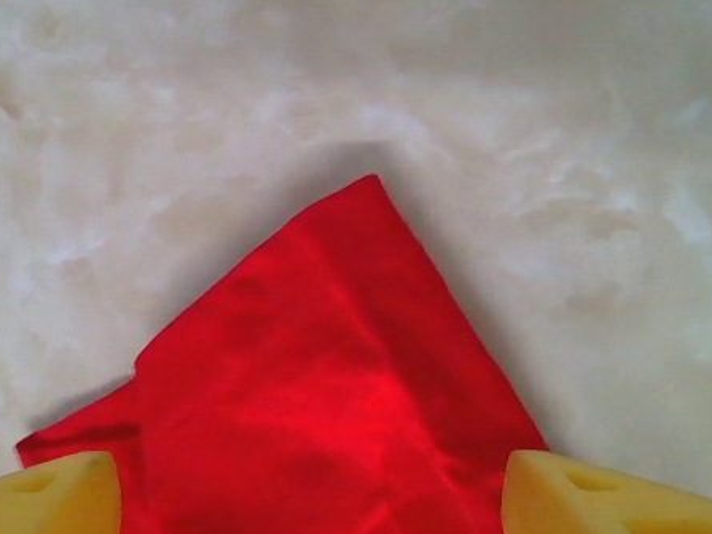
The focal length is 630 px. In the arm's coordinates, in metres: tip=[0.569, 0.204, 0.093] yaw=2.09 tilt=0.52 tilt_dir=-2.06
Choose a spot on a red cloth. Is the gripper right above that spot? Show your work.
Red cloth: at (312, 434)
Spot straight below the gripper: (386, 384)
Offset right in the picture: about -0.020 m
Offset up in the picture: about -0.015 m
Picture right, in the arm's axes = (cos(yaw), sin(yaw)) = (cos(2.09), sin(2.09)) = (-0.496, 0.868)
Picture up, in the arm's axes = (-sin(yaw), cos(yaw)) = (-0.868, -0.496)
Move = offset right * picture right + offset up * picture up = -0.020 * (-0.496, 0.868) + (-0.015) * (-0.868, -0.496) = (0.023, -0.010) m
Goal = tip + move = (0.569, 0.204) + (0.023, -0.010) = (0.592, 0.194) m
Distance to move = sqrt(0.023^2 + (-0.010)^2) = 0.025 m
Lined up (within 0.02 m)? 0.025 >= 0.02, so no
